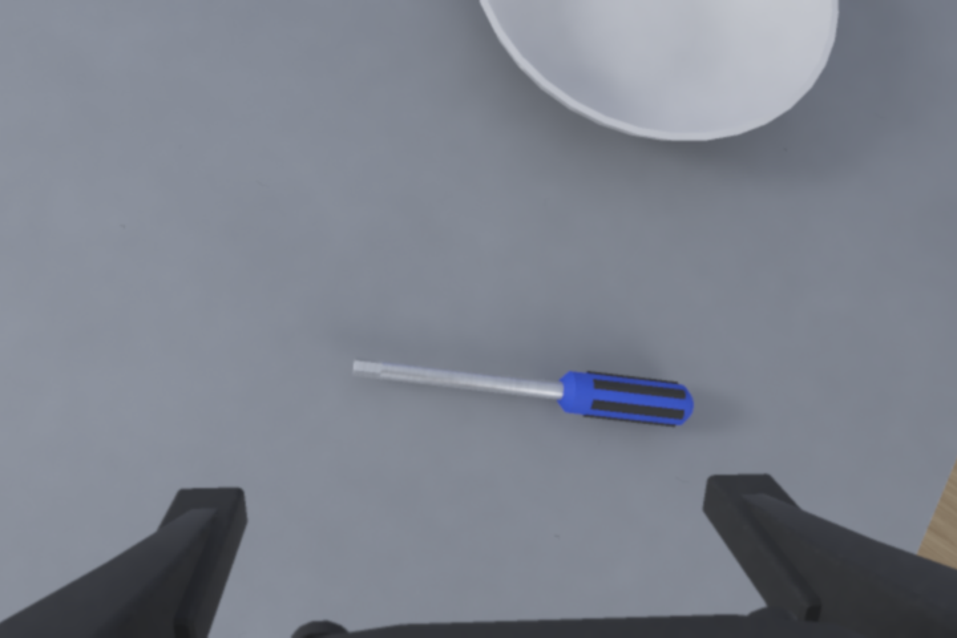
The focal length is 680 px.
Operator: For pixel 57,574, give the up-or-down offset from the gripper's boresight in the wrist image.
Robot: Just 9.6 cm down.
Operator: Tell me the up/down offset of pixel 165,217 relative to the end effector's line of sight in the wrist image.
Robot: It's 1.0 cm up.
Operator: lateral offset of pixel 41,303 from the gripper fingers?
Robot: Close to 14.3 cm to the left.
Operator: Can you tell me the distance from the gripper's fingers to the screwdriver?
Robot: Something like 15.1 cm.
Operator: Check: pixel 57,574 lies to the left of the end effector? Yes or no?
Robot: Yes
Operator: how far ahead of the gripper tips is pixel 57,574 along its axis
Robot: Close to 9.8 cm.
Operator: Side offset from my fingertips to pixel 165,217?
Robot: Just about 10.3 cm to the left.
